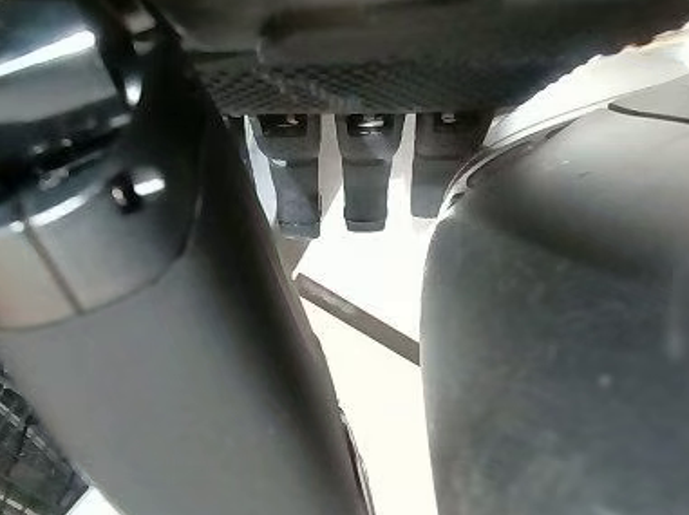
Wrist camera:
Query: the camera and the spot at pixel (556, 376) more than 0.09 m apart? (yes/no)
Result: No
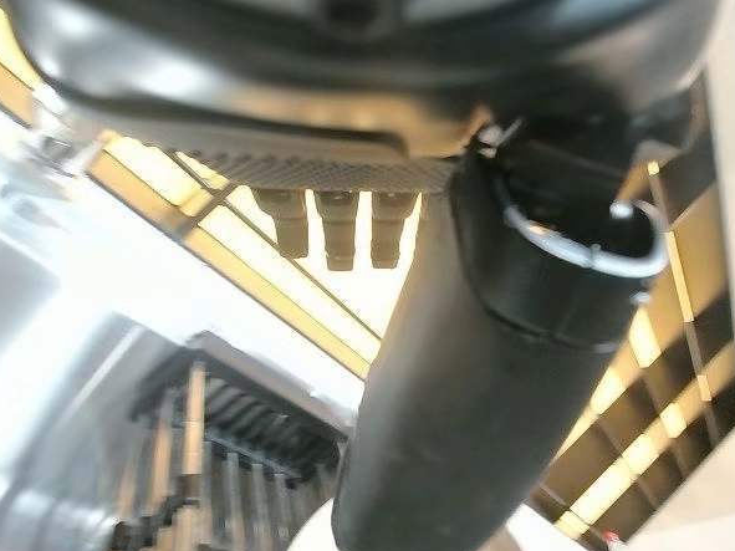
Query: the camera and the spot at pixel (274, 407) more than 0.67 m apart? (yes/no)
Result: No
